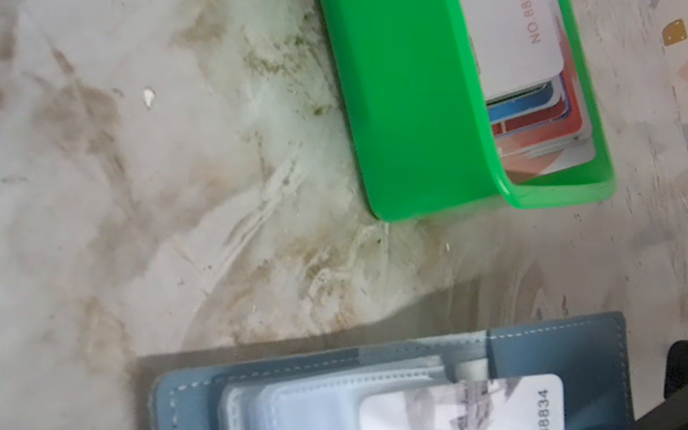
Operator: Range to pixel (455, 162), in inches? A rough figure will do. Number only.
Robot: 5
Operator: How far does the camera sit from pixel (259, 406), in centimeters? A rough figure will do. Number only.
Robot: 8
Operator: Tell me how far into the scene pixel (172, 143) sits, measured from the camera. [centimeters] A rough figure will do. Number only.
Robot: 11
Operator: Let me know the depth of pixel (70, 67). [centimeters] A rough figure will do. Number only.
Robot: 10
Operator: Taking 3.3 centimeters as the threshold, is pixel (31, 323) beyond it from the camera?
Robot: yes
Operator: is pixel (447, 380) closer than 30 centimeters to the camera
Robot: yes
